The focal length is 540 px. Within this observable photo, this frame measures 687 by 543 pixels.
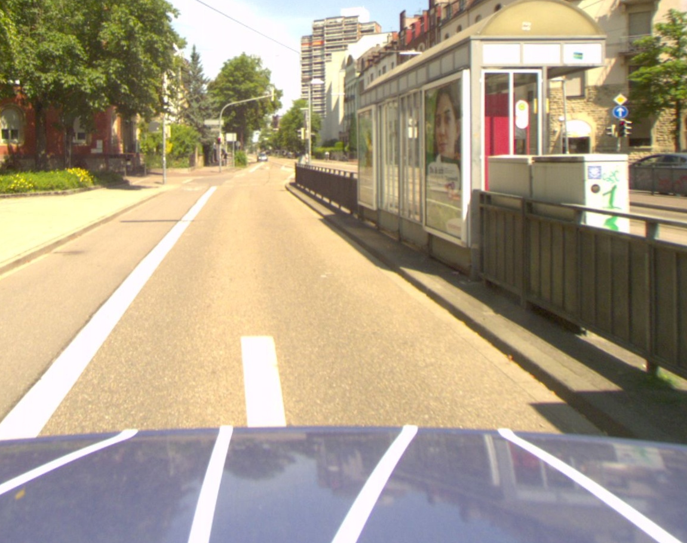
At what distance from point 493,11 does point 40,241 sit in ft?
159

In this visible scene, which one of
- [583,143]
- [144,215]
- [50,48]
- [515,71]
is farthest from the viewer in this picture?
[583,143]

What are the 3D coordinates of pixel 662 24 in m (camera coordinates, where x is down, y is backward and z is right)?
(-14.58, -34.07, 18.13)

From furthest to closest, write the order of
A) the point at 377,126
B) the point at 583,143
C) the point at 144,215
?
the point at 583,143 > the point at 144,215 > the point at 377,126

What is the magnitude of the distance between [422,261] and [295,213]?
7.45 metres

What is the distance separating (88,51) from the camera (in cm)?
2140

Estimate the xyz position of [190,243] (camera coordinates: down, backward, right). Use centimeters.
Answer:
(-46, -959, -279)

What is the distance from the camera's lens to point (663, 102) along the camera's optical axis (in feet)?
113

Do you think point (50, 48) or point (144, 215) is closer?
point (144, 215)

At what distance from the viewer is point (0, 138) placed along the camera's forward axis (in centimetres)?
3084

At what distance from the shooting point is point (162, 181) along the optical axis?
29.0 metres

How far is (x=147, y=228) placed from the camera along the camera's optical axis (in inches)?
453

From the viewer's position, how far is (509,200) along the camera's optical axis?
542 cm

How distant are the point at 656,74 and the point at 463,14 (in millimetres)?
23795

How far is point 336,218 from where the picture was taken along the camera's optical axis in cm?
1273

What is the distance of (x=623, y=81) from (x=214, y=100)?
3548cm

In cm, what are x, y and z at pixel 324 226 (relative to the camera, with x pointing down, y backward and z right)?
(-99, -1209, -50)

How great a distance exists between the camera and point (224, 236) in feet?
34.3

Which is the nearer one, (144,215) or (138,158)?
(144,215)

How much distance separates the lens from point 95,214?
1310 cm

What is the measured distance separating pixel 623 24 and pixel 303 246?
3853 centimetres

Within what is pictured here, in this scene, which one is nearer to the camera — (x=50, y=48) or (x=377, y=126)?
(x=377, y=126)

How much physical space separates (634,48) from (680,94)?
5.93 metres
